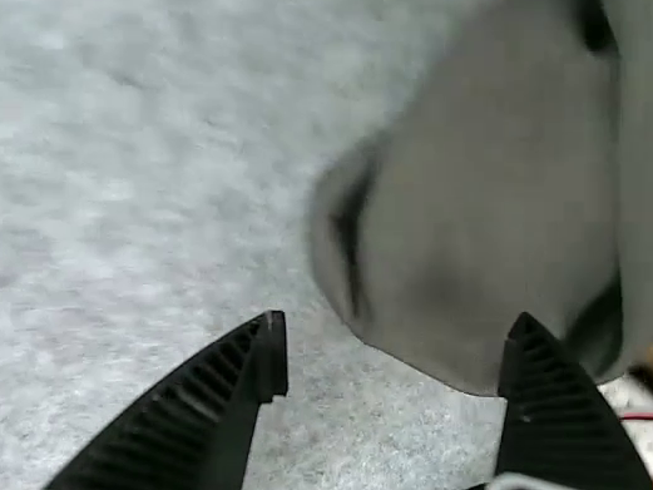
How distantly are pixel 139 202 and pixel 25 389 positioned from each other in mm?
97

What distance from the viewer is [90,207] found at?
0.202 meters

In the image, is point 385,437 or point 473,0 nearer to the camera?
point 473,0

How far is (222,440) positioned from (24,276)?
152 mm

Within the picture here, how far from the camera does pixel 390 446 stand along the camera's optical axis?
0.245 meters

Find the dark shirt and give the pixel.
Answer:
(500, 217)

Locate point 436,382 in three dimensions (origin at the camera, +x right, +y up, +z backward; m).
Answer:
(0.044, -0.056, -0.233)

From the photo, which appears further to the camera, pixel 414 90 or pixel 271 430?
pixel 271 430

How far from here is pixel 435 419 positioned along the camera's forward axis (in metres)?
0.240

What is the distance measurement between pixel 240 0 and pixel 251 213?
0.233ft

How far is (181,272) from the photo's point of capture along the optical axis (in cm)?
21.3

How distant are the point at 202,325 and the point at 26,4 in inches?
4.94

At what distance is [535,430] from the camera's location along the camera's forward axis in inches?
3.62

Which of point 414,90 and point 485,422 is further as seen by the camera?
point 485,422

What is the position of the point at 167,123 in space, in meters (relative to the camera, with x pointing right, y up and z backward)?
(-0.054, 0.042, -0.193)

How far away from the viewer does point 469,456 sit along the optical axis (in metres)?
0.247

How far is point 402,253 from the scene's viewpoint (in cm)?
20.4

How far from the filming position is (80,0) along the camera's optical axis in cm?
17.9
